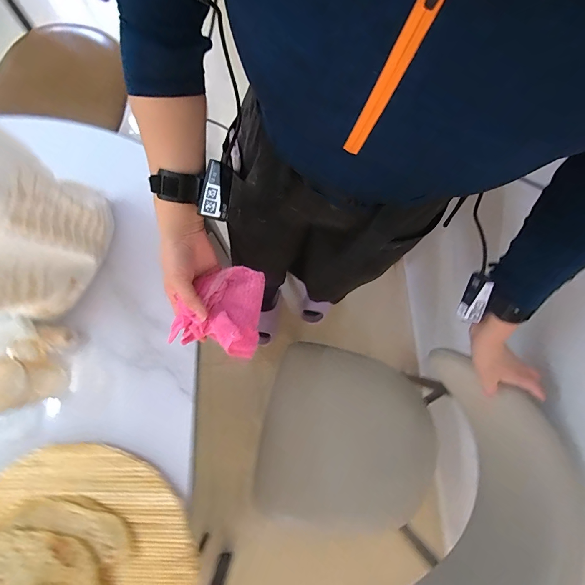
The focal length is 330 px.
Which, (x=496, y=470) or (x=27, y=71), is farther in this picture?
(x=27, y=71)

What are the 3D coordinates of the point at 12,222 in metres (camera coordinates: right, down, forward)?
(-0.374, -0.094, 0.439)

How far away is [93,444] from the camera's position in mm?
546

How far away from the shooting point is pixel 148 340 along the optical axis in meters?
0.622

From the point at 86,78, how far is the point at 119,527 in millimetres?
1419

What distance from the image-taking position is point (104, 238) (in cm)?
59.6

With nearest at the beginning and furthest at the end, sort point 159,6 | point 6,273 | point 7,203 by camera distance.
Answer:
1. point 159,6
2. point 7,203
3. point 6,273

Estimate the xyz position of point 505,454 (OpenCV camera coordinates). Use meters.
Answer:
(0.408, 0.309, 0.628)

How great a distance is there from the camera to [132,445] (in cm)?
56.1

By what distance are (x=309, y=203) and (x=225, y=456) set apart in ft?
3.852

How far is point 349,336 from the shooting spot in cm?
138.4

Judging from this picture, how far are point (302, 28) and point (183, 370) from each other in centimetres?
53.3

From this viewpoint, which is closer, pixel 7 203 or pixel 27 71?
pixel 7 203

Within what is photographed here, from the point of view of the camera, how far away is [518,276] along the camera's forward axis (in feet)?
1.474

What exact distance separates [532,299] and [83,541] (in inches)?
29.24

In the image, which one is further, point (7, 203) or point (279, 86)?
point (7, 203)

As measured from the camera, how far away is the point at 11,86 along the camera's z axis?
1096mm

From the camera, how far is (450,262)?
3.249 feet

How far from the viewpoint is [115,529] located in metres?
0.510

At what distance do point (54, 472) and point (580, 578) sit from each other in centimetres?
77.6

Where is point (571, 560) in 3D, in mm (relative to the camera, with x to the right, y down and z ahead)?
(389, 374, 458)

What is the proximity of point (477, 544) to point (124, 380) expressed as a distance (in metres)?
0.710

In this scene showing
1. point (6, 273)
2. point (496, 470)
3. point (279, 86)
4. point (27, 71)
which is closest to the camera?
point (279, 86)
